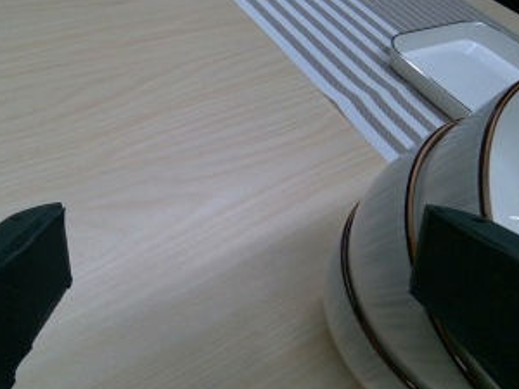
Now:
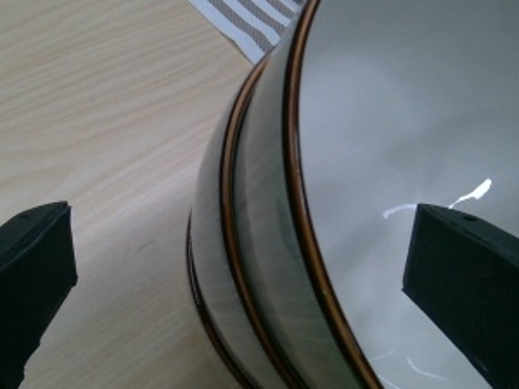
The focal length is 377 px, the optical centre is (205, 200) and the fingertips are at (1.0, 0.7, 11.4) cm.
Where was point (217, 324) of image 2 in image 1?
[371, 322]
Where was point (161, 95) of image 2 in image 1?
[277, 143]
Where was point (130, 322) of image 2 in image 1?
[257, 325]
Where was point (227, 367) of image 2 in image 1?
[380, 356]
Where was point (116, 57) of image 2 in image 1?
[239, 108]
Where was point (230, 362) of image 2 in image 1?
[383, 352]
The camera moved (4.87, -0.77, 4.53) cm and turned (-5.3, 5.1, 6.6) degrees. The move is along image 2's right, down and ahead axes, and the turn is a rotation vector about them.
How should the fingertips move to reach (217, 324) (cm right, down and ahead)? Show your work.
Match in image 1: (371, 322)
Lens distortion: small
With the camera's turn undone = (371, 322) rotated by (5.3, -5.1, -6.6) degrees = (339, 264)
Shift in x = 339 - 217 = 122 px
Pixels from centre = 339 - 205 = 134 px
Depth = (focal length · move right - pixels from centre · move ahead) / shift = (377 · 4.87 - 134 · 4.53) / 122 = (1835.99 - 607.02) / 122 = 1228.97 / 122 = 10.1 cm
Right of the camera = (x - centre x) · depth / focal length = (217 - 205) · 10.1 / 377 = 0.3 cm
Down from the camera = (y - centre y) · depth / focal length = (324 - 200) · 10.1 / 377 = 3.3 cm
From the fingertips = (right, down, depth) - fingertips = (0.3, 3.3, 10.1) - (1.0, 0.7, 11.4) = (-0.7, 2.6, -1.3) cm
Between the fingers? no
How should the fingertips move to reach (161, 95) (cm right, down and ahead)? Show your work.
Match in image 1: (277, 143)
Lens distortion: small
With the camera's turn undone = (277, 143) rotated by (5.3, -5.1, -6.6) degrees = (235, 102)
Shift in x = 235 - 161 = 74 px
Pixels from centre = 235 - 205 = 30 px
Depth = (focal length · move right - pixels from centre · move ahead) / shift = (377 · 4.87 - 30 · 4.53) / 74 = (1835.99 - 135.9) / 74 = 1700.09 / 74 = 23.0 cm
Right of the camera = (x - centre x) · depth / focal length = (161 - 205) · 23.0 / 377 = -2.7 cm
Down from the camera = (y - centre y) · depth / focal length = (95 - 200) · 23.0 / 377 = -6.4 cm
From the fingertips = (right, down, depth) - fingertips = (-2.7, -6.4, 23.0) - (1.0, 0.7, 11.4) = (-3.7, -7.1, 11.6) cm
Between the fingers? no
